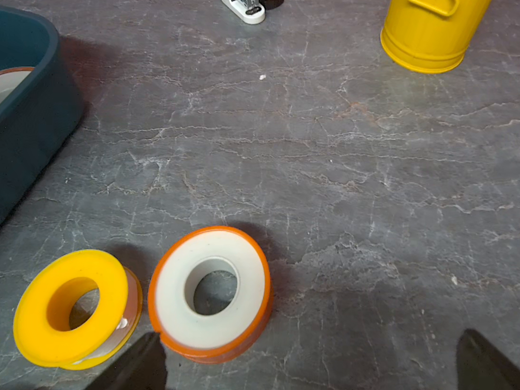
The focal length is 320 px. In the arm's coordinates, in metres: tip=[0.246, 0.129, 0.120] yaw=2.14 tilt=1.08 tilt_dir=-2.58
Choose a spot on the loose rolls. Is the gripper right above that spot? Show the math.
Loose rolls: at (209, 290)
Going straight down, the gripper lands at: (304, 381)
Gap right in the picture ≈ -0.063 m
Gap up in the picture ≈ 0.048 m
Picture right, in the arm's axes = (cos(yaw), sin(yaw)) = (cos(2.14), sin(2.14)) = (-0.539, 0.842)
Picture up, in the arm's axes = (-sin(yaw), cos(yaw)) = (-0.842, -0.539)
Move = gap right × picture right + gap up × picture up = -0.063 × (-0.539, 0.842) + 0.048 × (-0.842, -0.539) = (-0.006, -0.079) m
New position = tip + move = (0.246, 0.129) + (-0.006, -0.079) = (0.240, 0.050) m
Length of the move = √((-0.006)² + (-0.079)²) = 0.079 m
Lined up (within 0.02 m)? 0.079 ≥ 0.02, so no
